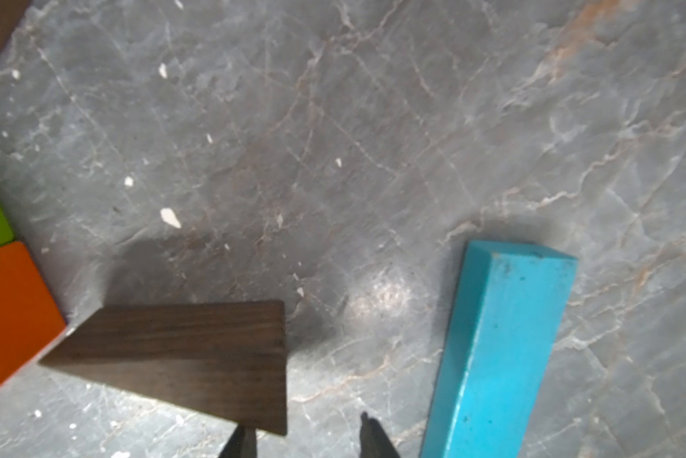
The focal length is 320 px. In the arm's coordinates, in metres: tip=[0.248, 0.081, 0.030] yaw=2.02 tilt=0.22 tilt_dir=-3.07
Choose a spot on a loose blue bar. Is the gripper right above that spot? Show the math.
Loose blue bar: pixel (501, 369)
Where the gripper would land: (311, 379)
Error right in the image ~ 0.063 m
Error up in the image ~ 0.011 m
Image right, in the arm's axes = (cos(yaw), sin(yaw)) = (cos(2.02), sin(2.02)) = (-0.434, 0.901)
Image up, in the arm's axes = (-sin(yaw), cos(yaw)) = (-0.901, -0.434)
Move = error right * image right + error up * image up = 0.063 * (-0.434, 0.901) + 0.011 * (-0.901, -0.434) = (-0.037, 0.052) m
Goal = tip + move = (0.248, 0.081) + (-0.037, 0.052) = (0.211, 0.133) m
Length of the move = sqrt((-0.037)**2 + 0.052**2) = 0.064 m
Lined up (within 0.02 m)? 0.064 >= 0.02, so no
